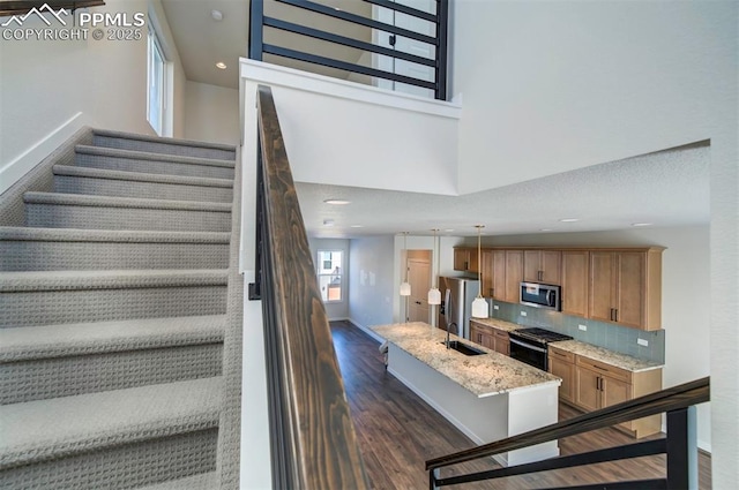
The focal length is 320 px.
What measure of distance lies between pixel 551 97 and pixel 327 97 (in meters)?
0.82

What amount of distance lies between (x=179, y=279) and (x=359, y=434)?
348 centimetres

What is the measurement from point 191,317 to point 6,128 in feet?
4.30

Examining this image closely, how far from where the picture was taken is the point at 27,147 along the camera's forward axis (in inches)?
65.4

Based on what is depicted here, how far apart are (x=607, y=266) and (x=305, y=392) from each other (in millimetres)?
5280

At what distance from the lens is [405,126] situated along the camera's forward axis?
1430 mm

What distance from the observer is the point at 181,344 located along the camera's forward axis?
3.97 ft

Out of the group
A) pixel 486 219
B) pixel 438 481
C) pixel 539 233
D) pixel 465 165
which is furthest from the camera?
pixel 539 233

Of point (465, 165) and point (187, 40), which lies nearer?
point (465, 165)

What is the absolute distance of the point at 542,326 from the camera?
5594mm

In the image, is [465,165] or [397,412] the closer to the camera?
[465,165]

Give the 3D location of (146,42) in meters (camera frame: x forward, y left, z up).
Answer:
(3.31, 2.30, 2.10)

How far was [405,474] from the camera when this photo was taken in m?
3.32

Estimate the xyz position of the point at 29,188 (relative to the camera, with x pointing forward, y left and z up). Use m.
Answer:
(1.56, 1.65, 0.27)

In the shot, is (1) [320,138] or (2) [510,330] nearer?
(1) [320,138]

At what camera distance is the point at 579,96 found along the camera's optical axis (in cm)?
101

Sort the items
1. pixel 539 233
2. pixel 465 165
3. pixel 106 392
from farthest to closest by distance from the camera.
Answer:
pixel 539 233, pixel 465 165, pixel 106 392

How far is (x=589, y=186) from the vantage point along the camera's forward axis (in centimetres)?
130

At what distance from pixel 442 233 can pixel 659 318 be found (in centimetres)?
320

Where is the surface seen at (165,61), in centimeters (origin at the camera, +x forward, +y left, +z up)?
(445, 282, 254)

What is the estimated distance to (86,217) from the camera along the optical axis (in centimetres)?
165

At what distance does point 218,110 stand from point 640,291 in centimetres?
712

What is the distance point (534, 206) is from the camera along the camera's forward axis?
1931 mm
